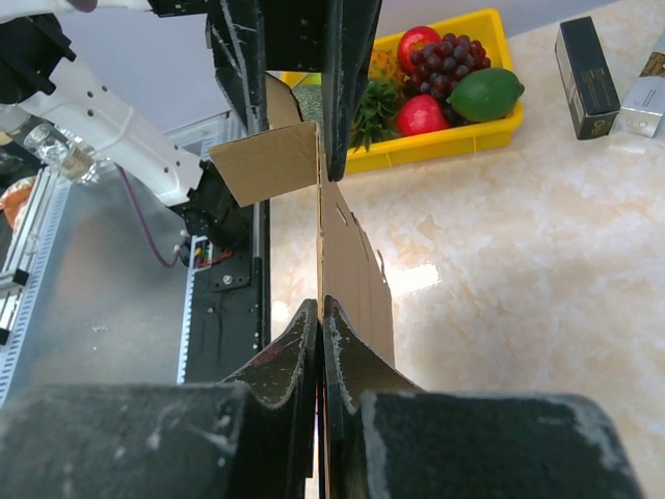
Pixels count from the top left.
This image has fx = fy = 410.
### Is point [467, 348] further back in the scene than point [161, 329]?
No.

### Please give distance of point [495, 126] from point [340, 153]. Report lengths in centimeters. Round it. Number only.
44

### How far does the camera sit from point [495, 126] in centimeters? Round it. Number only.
53

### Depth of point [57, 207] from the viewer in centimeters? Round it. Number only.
87

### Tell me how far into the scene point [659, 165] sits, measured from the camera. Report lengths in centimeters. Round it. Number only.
50

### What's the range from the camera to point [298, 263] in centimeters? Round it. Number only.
61

